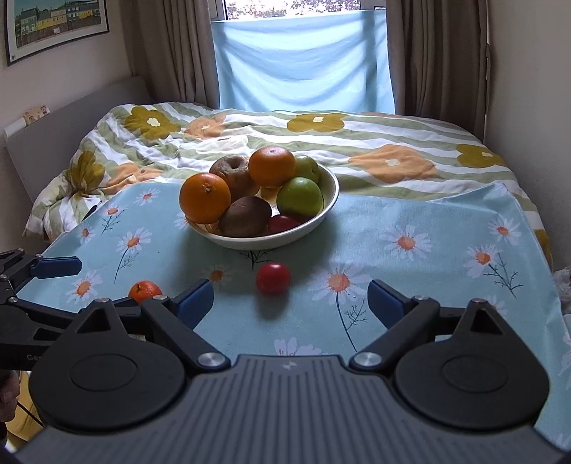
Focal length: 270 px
Comparing the mandarin with the flowered duvet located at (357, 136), the object at greater depth is the flowered duvet.
The camera depth at the blue cloth is 23.1cm.
A gripper closing on the small red fruit needs an opening of about 3.2cm.
